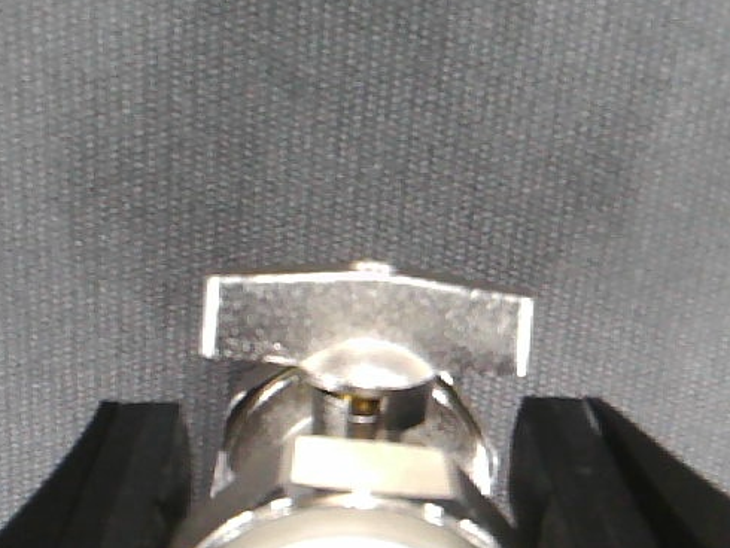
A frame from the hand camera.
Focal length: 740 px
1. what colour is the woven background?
the woven background is grey.
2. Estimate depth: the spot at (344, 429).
103 mm.
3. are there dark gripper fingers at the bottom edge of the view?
yes, one on each side
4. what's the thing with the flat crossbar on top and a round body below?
it's a shiny metal fitting that looks like a valve or tap with a handle.
